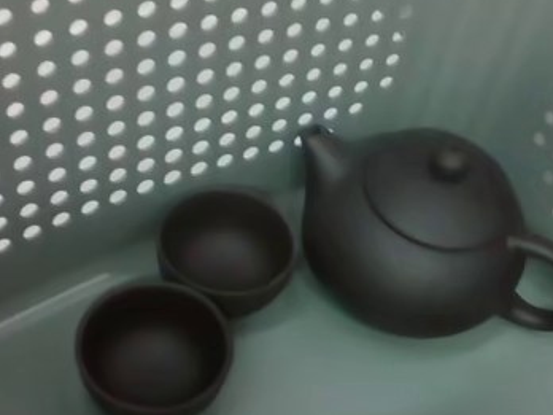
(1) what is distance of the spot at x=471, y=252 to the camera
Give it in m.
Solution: 0.313 m
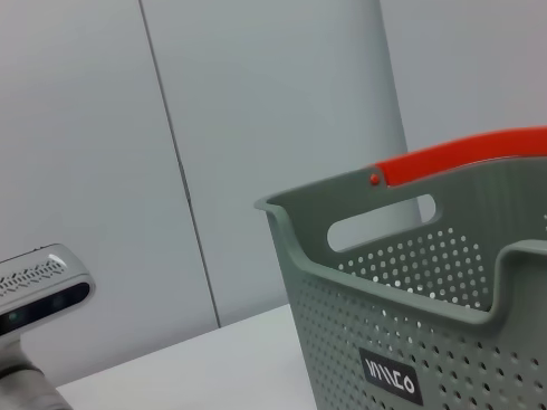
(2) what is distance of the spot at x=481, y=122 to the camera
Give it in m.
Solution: 0.776 m
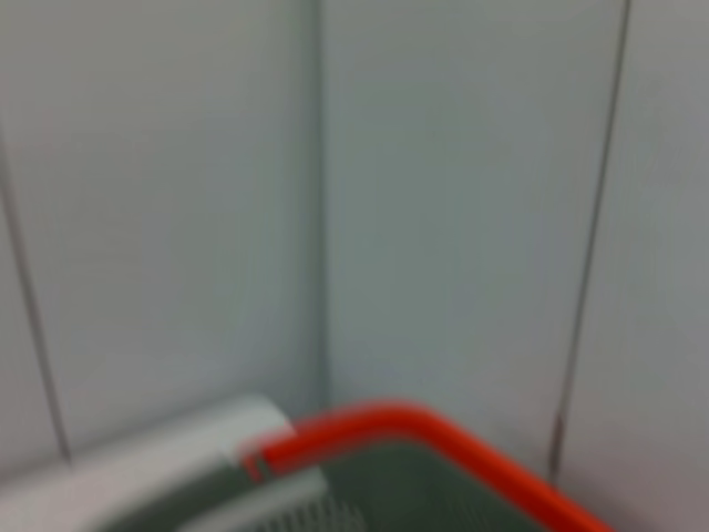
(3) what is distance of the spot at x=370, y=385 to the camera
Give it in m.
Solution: 0.772 m
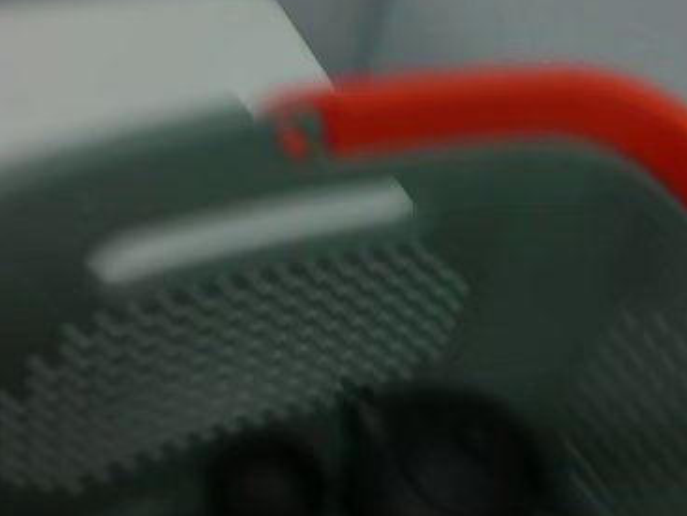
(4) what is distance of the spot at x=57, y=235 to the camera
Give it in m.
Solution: 0.316 m
